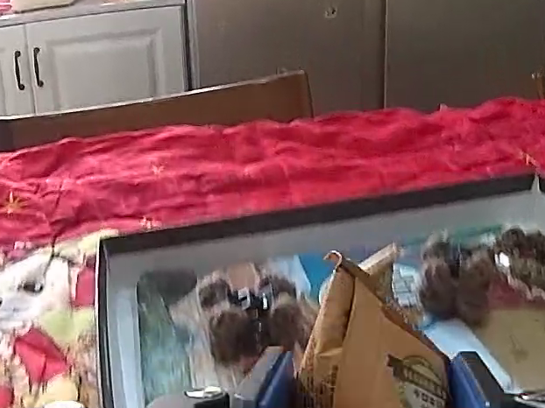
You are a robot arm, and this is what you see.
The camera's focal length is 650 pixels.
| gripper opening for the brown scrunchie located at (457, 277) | 4.0cm |
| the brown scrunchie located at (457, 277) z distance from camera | 36.3cm |
